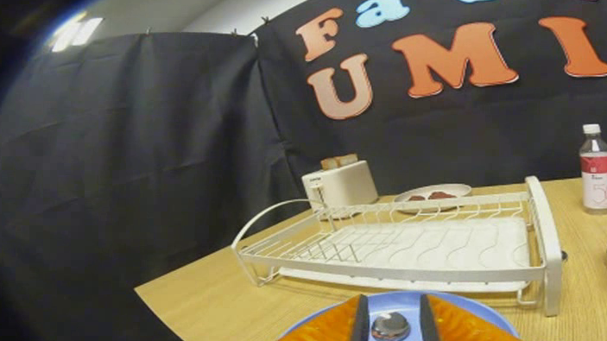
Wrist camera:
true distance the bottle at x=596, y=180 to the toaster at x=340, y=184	551 mm
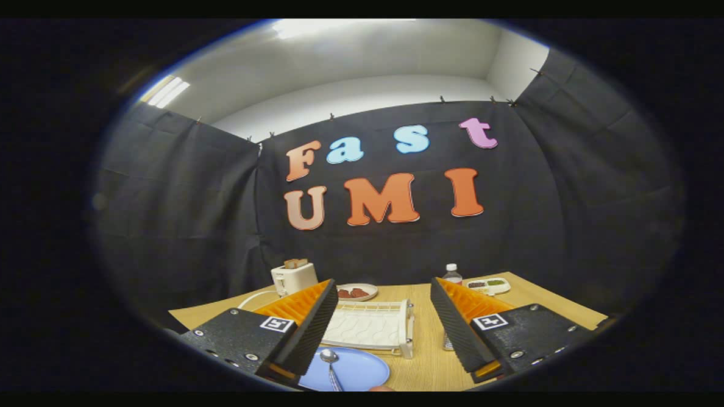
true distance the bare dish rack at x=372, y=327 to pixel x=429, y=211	653 mm
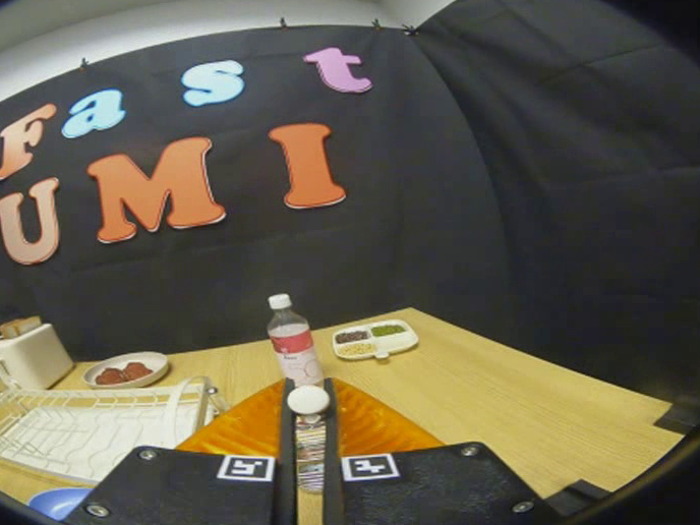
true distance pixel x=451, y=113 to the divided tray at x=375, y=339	840 mm
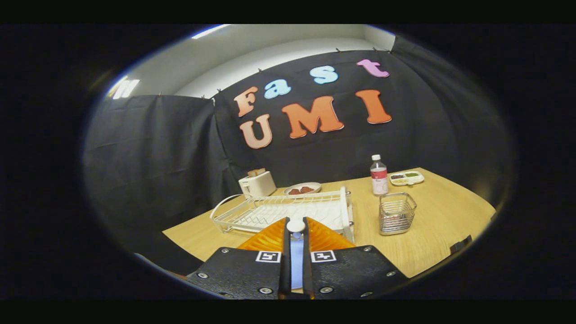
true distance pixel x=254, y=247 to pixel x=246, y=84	1396 mm
